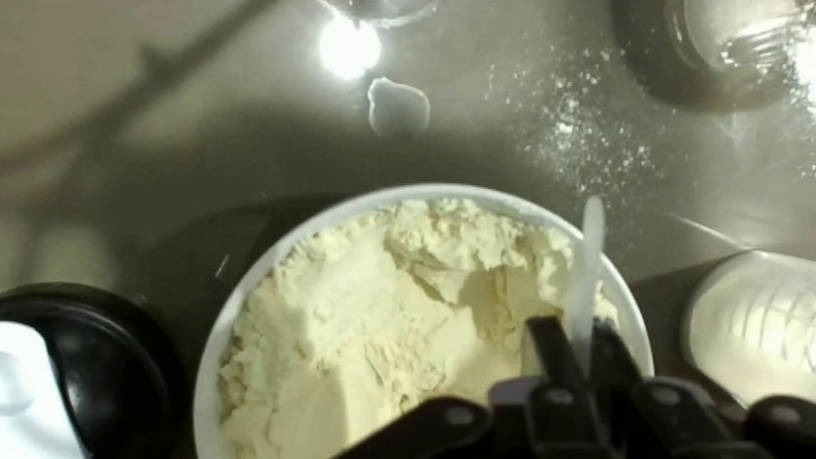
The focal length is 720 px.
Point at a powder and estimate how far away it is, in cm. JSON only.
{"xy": [381, 321], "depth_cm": 28.4}
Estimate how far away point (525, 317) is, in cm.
28.4
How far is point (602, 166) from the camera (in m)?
0.315
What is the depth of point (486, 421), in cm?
12.3
